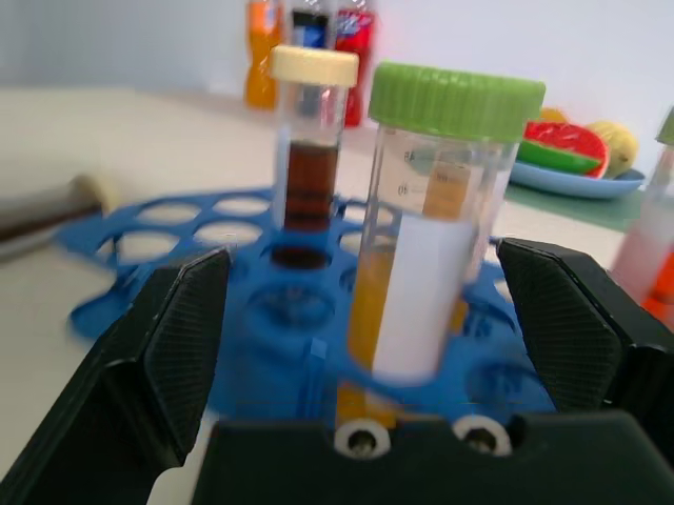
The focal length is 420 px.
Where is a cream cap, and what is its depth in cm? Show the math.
Position in the image: (319, 67)
Opposite edges: (271, 62), (357, 71)
Size in pixels = sqrt((357 - 271)**2 + (71 - 62)**2) = 86 px
Actual size ~ 3.5 cm
Distance from the camera = focal length * actual size / size in pixels = 420 * 3.5 / 86 = 17.1 cm
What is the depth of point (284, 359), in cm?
12.3
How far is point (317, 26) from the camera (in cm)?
69.4
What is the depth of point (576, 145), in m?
0.464
